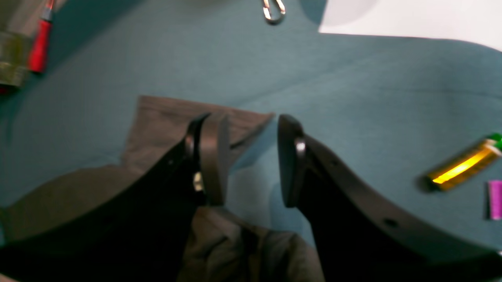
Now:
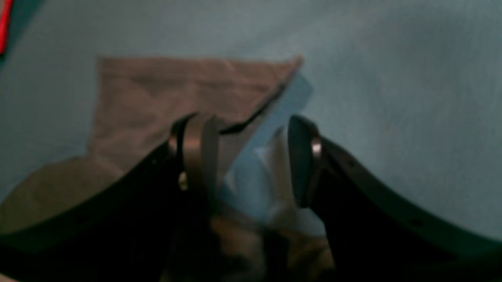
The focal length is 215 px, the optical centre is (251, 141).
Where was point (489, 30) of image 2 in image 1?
[382, 113]
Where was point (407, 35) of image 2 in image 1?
[339, 110]
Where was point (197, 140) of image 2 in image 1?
moved
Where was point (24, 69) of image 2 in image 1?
[74, 93]
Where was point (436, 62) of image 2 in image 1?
[354, 127]
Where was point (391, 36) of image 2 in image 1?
[330, 109]
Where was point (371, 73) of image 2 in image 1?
[319, 129]
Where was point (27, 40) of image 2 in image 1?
[80, 71]
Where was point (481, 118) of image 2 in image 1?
[377, 162]
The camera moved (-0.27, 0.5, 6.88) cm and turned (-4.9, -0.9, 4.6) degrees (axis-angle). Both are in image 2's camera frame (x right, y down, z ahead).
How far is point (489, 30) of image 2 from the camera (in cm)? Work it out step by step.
Same point in image 1: (382, 113)
Lens distortion: too large to triangulate
Depth by eye ≈ 9.0 cm
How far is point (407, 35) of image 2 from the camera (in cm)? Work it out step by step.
Same point in image 1: (339, 110)
Lens distortion: small
With the camera's turn undone = (339, 110) rotated by (4.9, 0.9, -4.6) degrees = (341, 83)
Disparity in x = 341 - 407 = -66 px
Pixels from centre = 341 - 251 = 90 px
Depth = (focal length × move right - pixels from centre × move ahead) / disparity = (215 × (-0.27) - 90 × 6.88) / (-66) = (-58.05 - 619.2) / (-66) = -677.25 / (-66) = 10.3 cm
